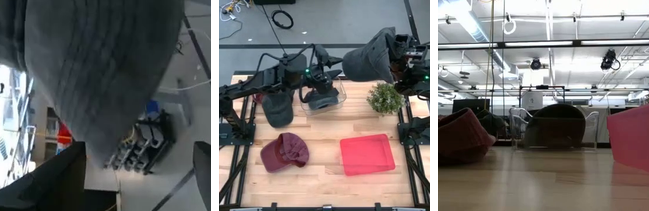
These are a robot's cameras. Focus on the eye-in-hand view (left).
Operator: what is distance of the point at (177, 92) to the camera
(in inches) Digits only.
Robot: 127.5
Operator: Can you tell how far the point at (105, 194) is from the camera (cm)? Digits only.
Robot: 525.5
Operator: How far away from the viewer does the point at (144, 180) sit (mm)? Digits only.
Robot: 4082
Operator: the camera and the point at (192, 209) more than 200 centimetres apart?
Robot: yes
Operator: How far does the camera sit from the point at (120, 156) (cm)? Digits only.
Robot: 353.3
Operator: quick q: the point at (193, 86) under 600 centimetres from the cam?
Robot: yes
